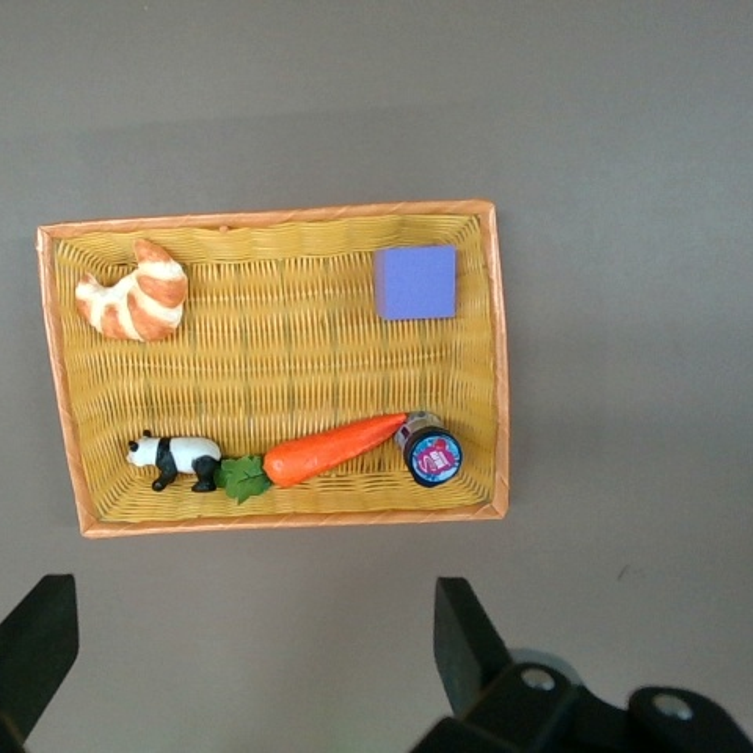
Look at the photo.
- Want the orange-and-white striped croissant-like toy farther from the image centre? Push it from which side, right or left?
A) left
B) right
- B) right
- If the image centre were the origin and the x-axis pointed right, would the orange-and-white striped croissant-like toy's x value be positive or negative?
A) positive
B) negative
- B) negative
